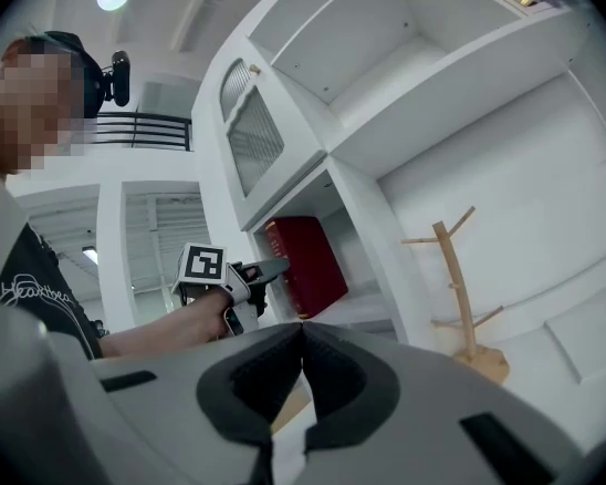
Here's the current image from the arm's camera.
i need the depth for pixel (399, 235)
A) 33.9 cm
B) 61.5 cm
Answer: A
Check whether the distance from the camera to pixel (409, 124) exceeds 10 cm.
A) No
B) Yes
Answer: B
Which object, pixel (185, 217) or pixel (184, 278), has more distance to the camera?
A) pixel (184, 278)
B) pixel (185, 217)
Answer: B
